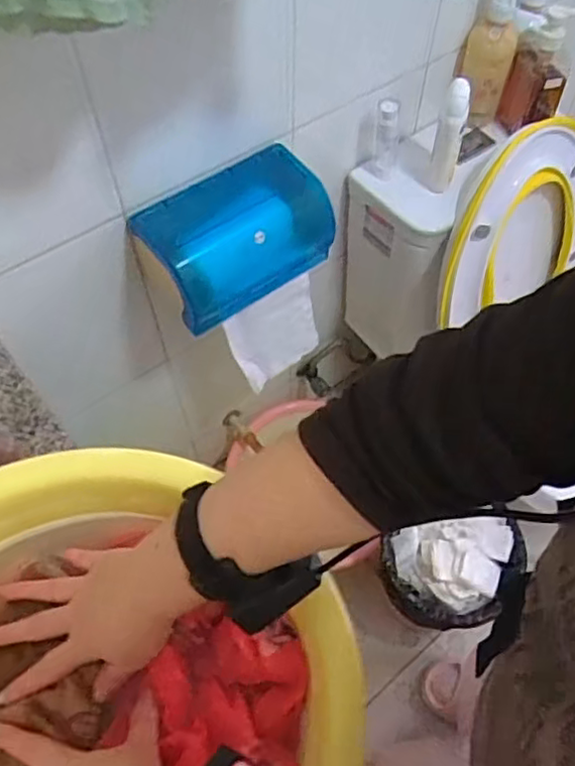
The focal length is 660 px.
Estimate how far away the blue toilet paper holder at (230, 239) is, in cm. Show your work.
Edges: (169, 274), (322, 182)
Real size ≈ 23.2 cm
Apparent size = sqrt((322 - 169)^2 + (274 - 182)^2) = 179 px
Depth = focal length * real size / apparent size = 660 * 23.2 / 179 = 85.5 cm
